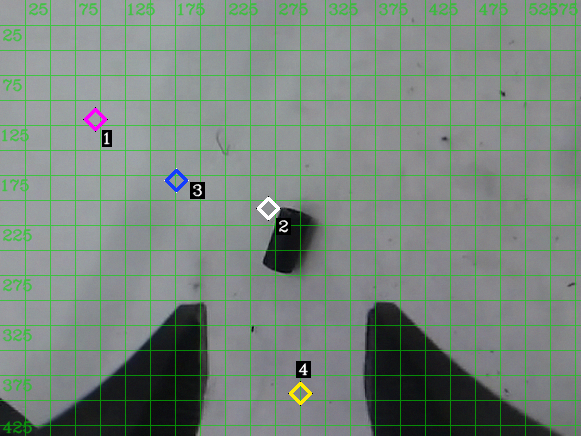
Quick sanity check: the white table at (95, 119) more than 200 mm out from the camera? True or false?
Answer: true
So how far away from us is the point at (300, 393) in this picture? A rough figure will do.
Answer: ~293 mm
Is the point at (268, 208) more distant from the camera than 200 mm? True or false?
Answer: true
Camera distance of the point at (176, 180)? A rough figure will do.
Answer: ~358 mm
